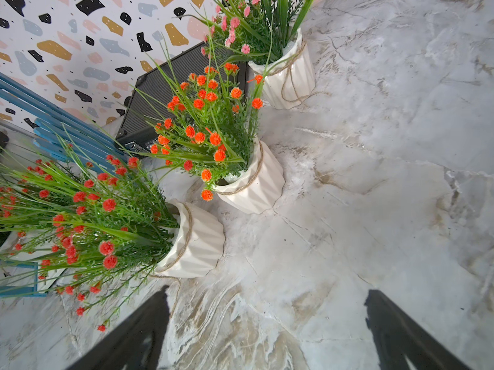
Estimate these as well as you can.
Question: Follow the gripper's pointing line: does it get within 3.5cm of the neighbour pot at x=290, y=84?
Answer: No.

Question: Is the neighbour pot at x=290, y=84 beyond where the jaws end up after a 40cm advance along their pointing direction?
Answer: No.

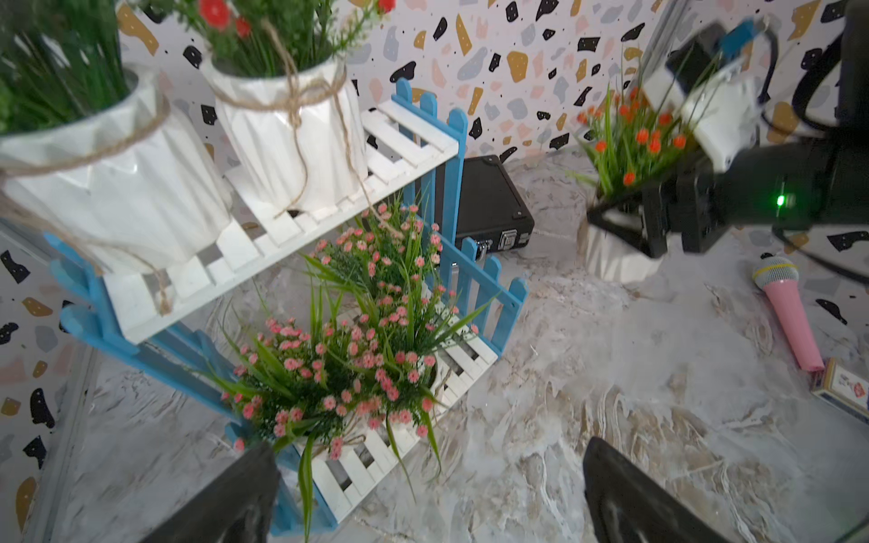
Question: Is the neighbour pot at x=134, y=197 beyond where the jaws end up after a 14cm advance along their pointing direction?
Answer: No.

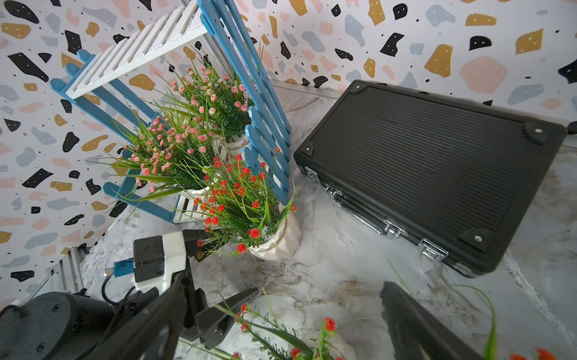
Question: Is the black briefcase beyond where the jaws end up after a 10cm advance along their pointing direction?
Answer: Yes.

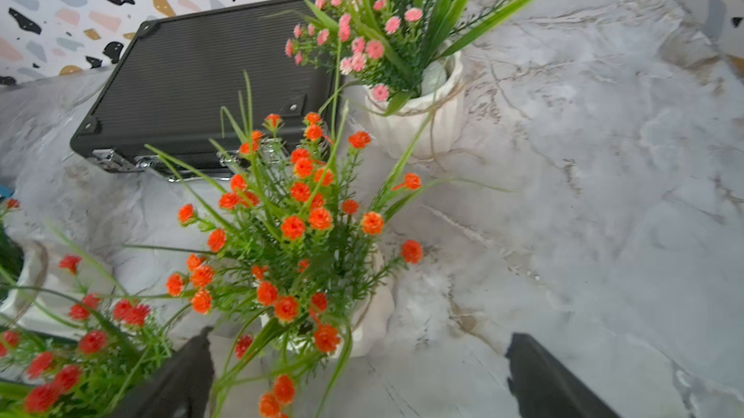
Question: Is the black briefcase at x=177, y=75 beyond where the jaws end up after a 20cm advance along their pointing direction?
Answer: Yes.

